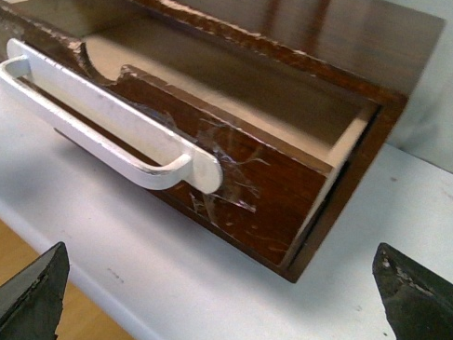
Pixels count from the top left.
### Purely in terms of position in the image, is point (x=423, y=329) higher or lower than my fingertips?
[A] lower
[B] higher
A

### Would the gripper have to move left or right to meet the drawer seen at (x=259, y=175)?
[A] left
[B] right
B

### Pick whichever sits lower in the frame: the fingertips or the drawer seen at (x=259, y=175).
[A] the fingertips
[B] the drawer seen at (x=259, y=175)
A

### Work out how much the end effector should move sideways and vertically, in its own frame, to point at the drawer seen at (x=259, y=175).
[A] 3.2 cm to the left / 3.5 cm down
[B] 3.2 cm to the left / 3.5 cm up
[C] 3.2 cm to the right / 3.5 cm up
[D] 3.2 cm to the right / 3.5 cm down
D

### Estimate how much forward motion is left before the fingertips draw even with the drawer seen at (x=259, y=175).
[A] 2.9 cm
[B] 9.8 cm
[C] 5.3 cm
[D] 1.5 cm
B

